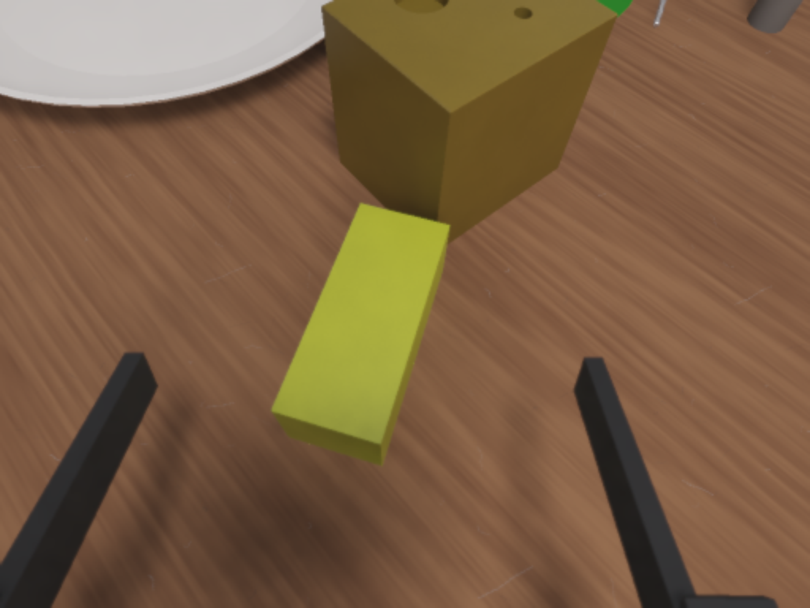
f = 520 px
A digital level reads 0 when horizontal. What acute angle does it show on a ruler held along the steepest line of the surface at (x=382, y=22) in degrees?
0 degrees
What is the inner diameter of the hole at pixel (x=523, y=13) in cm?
0.6 cm
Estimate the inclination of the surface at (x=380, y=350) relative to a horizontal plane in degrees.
0 degrees
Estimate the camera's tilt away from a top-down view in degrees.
29 degrees
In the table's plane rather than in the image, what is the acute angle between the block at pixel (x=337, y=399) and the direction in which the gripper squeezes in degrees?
74 degrees
